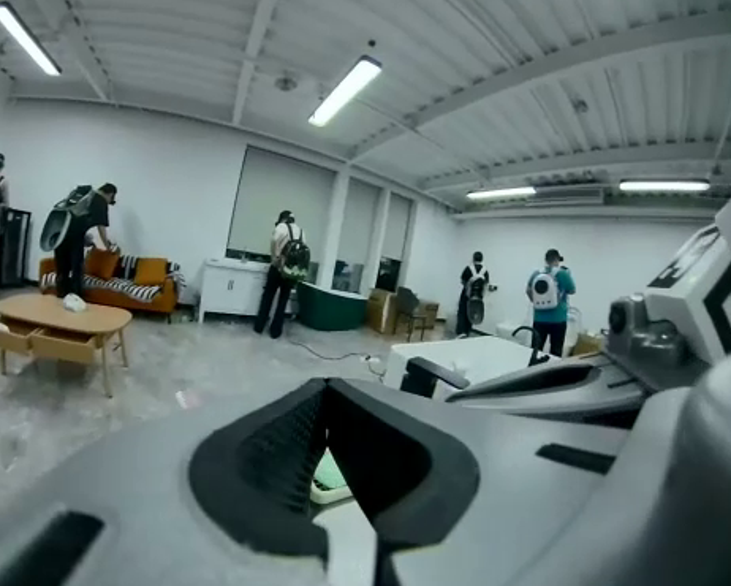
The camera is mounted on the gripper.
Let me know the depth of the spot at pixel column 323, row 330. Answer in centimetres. That's 338.5 centimetres.
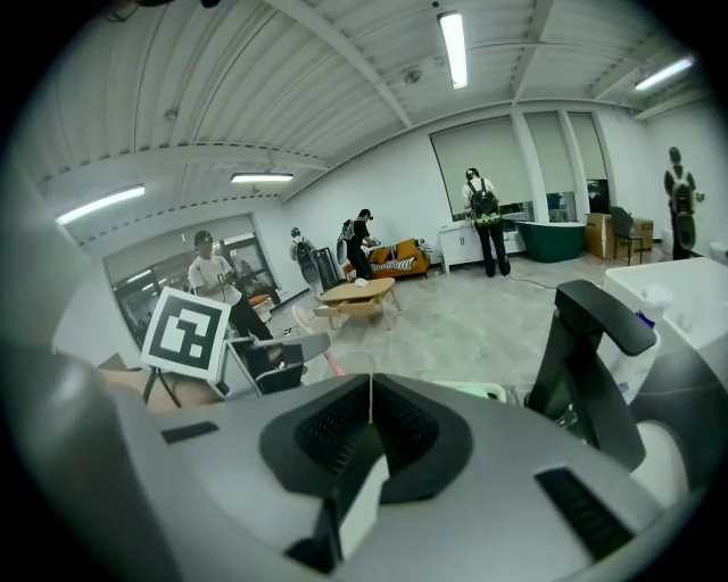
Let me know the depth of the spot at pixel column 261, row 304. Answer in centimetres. That's 308.0 centimetres.
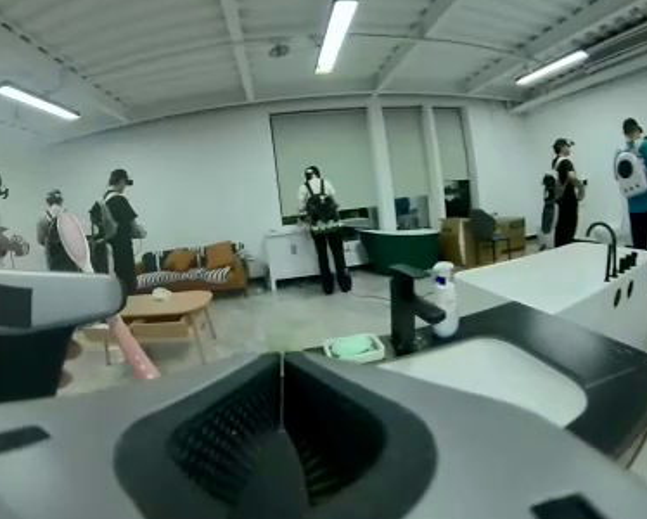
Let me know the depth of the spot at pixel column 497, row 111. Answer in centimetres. That's 396.3 centimetres.
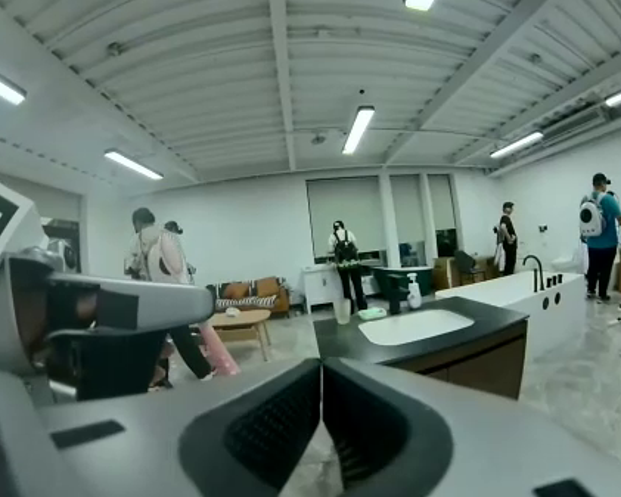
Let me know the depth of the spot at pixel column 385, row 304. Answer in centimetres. That's 371.4 centimetres.
